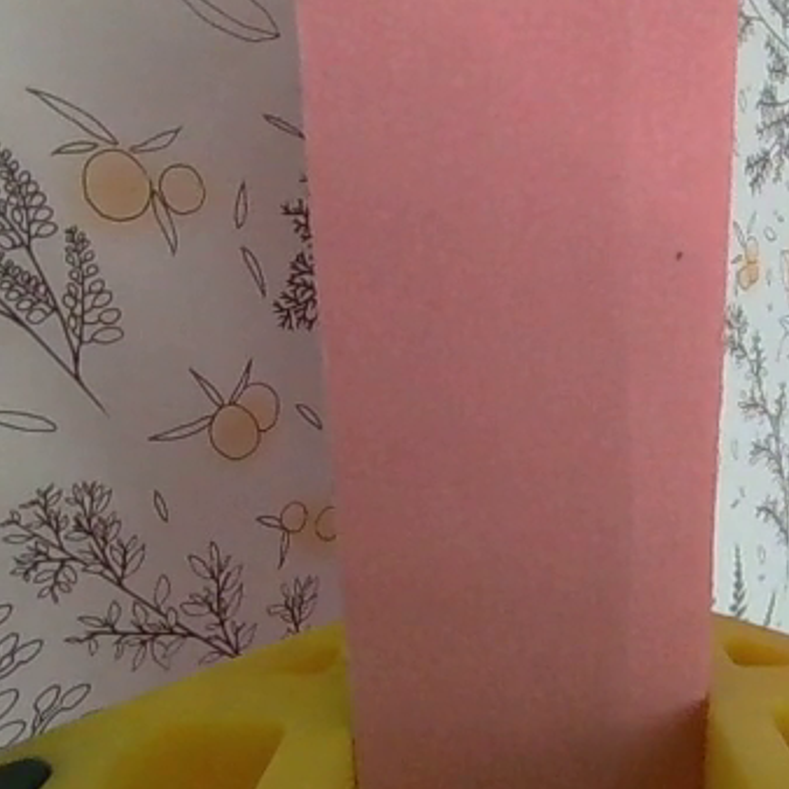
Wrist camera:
> Could you estimate how far the slim salmon-pink card box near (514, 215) is from the fingertips of the gripper in meters?
0.053 metres
